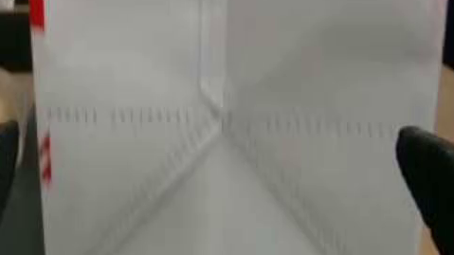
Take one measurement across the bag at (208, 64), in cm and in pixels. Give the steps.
Real size ≈ 18.8 cm
Opposite edges: (34, 64), (439, 64)
Size in pixels = 439 − 34 = 405 px
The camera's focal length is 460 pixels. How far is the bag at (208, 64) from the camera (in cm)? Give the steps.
Depth = focal length × real size ÷ size in pixels = 460 × 18.8 ÷ 405 = 21.4 cm
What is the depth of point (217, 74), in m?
0.221
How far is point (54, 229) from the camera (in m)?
0.248
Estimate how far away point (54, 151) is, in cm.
23.8
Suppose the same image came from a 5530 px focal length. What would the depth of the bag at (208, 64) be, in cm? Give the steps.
Depth = focal length × real size ÷ size in pixels = 5530 × 18.8 ÷ 405 = 256.7 cm
